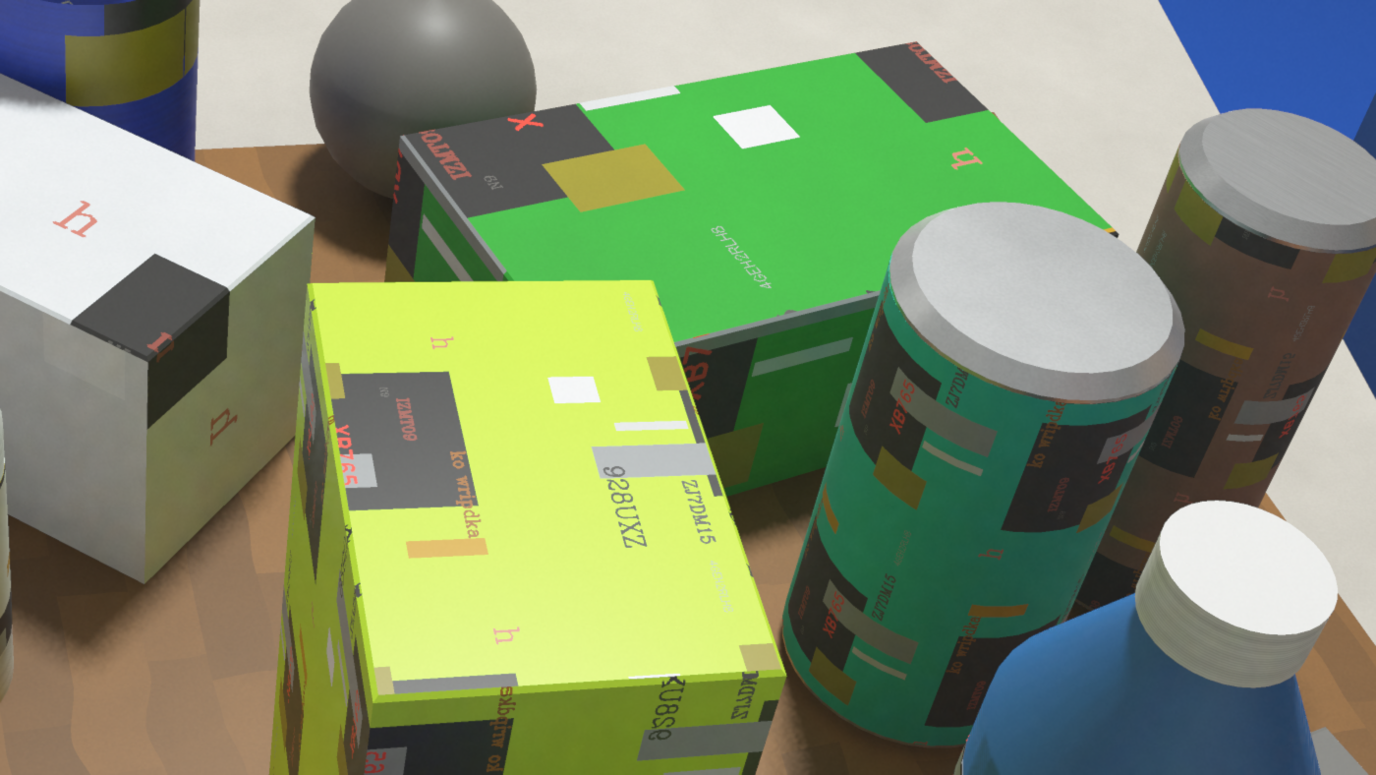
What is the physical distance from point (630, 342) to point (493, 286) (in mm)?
27

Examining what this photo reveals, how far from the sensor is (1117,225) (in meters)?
0.702

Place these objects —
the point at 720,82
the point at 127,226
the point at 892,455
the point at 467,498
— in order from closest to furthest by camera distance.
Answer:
1. the point at 467,498
2. the point at 892,455
3. the point at 127,226
4. the point at 720,82

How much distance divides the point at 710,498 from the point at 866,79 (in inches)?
11.62

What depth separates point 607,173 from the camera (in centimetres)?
56.2

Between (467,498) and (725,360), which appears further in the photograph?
(725,360)

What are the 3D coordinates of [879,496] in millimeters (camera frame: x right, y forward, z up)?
(43, 473, -24)

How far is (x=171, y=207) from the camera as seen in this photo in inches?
19.84

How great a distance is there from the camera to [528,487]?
0.344 metres

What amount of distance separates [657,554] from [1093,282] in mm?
163

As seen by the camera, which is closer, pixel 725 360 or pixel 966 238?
pixel 966 238

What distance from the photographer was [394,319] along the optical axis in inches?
14.55

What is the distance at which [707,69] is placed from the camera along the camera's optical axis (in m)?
0.729

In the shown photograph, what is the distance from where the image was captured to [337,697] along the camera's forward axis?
34.6cm

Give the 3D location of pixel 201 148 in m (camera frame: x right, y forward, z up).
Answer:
(-0.148, 0.645, 0.073)

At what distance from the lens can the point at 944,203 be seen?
0.580m

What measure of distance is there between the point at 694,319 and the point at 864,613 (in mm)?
85
